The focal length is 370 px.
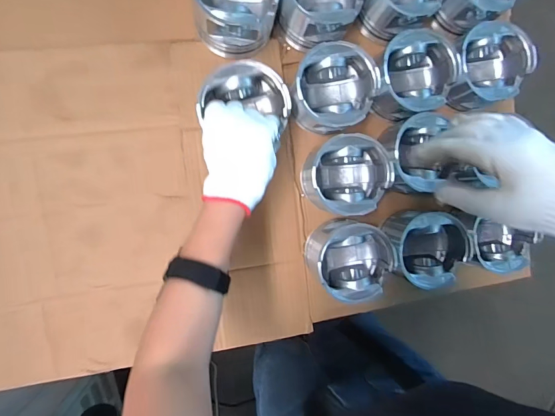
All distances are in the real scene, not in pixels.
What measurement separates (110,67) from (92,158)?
13.6 centimetres

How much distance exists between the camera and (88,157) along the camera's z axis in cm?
53.5

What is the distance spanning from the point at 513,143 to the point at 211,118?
0.312 meters

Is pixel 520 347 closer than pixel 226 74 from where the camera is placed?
No

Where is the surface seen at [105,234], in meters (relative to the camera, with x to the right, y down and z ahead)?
(-0.250, 0.039, 0.556)

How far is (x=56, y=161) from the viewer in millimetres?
530

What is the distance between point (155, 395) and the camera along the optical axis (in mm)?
301

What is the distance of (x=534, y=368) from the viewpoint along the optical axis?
1.464 meters

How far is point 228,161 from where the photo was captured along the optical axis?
1.442 feet

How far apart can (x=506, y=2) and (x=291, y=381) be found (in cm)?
71.5

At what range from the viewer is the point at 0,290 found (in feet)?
1.797

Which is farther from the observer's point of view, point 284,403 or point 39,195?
point 284,403

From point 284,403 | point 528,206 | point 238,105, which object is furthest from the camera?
point 284,403

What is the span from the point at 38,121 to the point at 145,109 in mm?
141

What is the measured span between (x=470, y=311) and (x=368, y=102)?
1522 mm

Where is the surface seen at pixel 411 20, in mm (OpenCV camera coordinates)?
(191, -266, 523)

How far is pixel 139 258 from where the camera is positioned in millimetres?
563

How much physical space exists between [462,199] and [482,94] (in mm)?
269

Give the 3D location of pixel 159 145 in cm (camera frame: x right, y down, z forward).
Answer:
(-16.9, -8.9, 54.3)

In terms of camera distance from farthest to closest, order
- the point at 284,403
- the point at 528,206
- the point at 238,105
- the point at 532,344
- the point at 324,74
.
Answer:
1. the point at 532,344
2. the point at 284,403
3. the point at 324,74
4. the point at 238,105
5. the point at 528,206

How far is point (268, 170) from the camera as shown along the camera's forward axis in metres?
0.444

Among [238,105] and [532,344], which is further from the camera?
[532,344]

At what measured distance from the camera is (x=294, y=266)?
582mm
